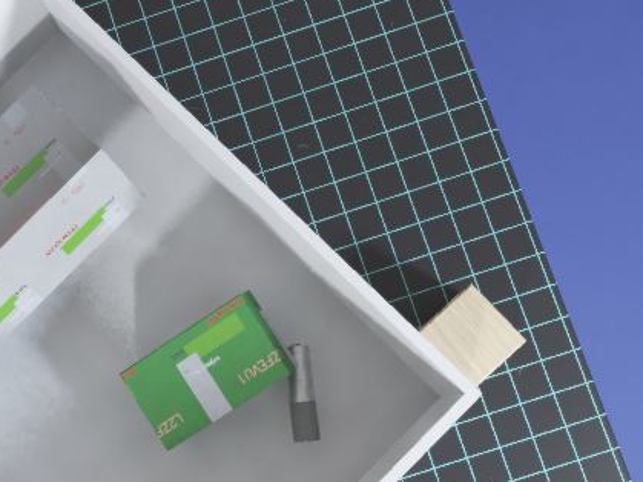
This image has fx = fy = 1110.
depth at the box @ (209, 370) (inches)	28.7
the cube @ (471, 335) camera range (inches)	29.0
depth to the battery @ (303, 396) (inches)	29.8
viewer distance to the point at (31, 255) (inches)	27.9
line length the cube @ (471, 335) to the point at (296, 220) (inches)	5.8
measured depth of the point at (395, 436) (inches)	30.4
